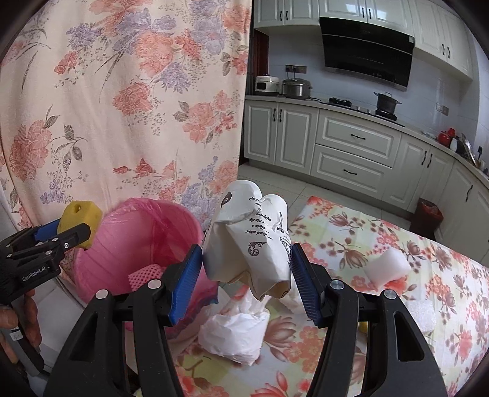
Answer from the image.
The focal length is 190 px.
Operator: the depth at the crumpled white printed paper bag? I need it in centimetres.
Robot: It's 9.8 cm away.
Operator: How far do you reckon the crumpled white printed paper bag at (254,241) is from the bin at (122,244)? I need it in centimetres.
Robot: Approximately 37.4 cm.
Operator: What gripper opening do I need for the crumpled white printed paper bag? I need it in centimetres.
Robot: 4.8 cm, roughly.
